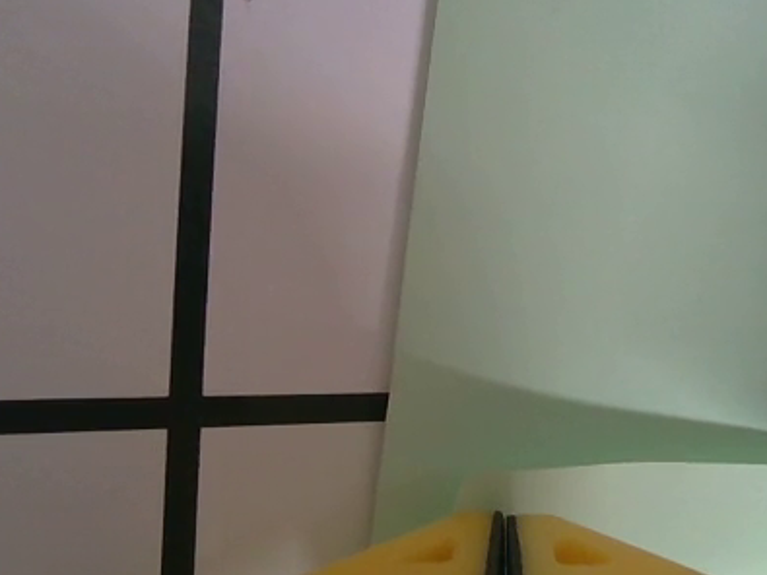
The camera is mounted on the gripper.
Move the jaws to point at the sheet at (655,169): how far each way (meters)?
0.02 right; 0.03 up
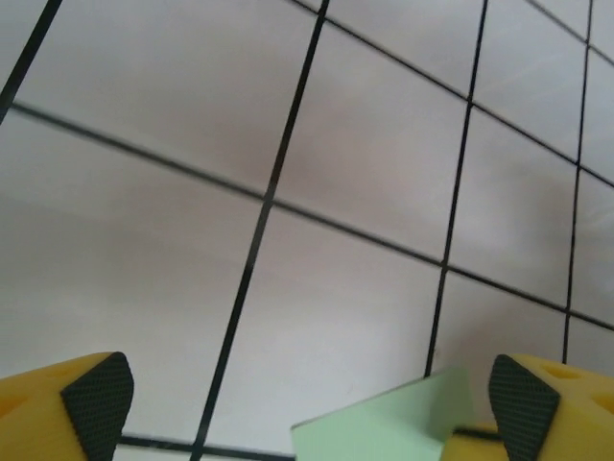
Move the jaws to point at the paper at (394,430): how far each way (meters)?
0.04 right; 0.09 down
